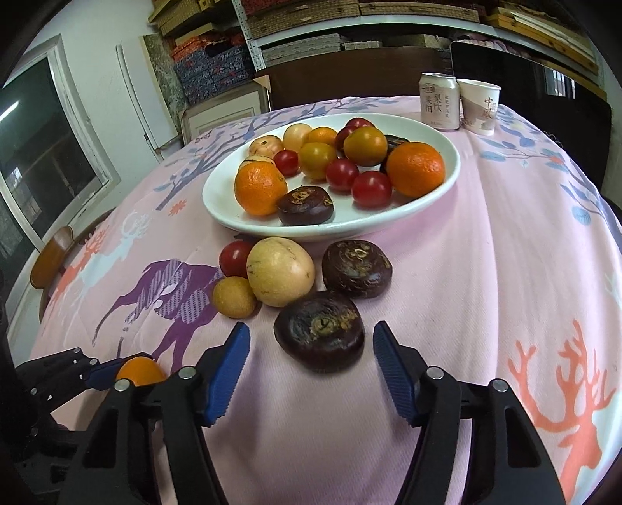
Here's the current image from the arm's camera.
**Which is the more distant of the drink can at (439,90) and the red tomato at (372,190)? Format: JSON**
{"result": "drink can"}

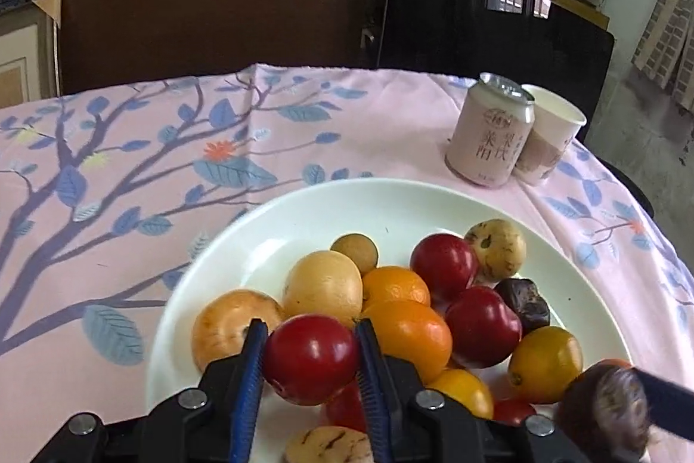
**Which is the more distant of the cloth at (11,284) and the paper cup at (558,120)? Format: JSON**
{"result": "paper cup"}

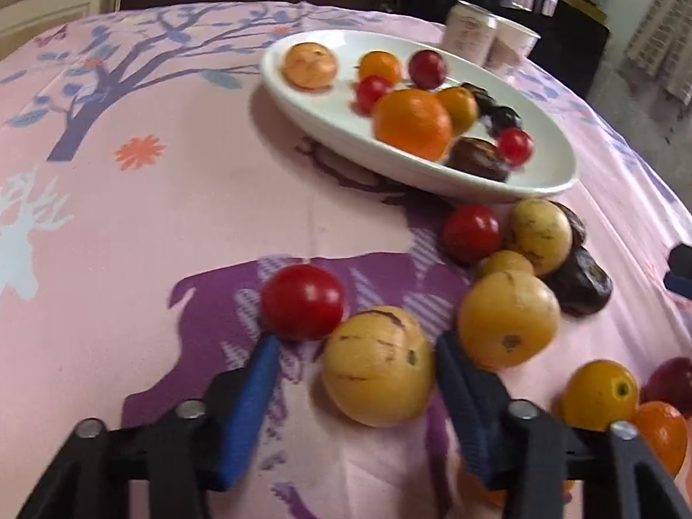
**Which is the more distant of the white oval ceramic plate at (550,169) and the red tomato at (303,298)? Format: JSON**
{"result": "white oval ceramic plate"}

